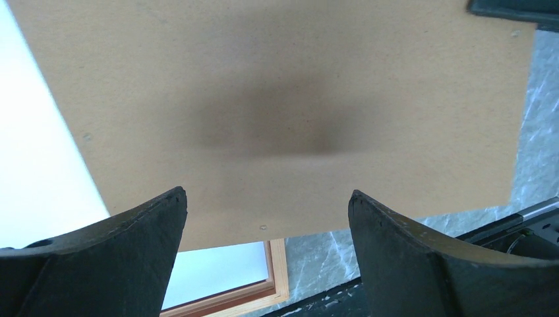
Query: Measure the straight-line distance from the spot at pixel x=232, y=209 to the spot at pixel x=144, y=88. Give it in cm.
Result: ~9.6 cm
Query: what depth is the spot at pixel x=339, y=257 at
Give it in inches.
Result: ~12.8 in
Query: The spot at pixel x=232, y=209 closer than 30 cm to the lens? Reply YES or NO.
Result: YES
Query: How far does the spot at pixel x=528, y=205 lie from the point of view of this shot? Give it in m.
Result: ~0.407 m
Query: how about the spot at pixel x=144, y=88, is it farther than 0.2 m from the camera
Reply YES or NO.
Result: NO
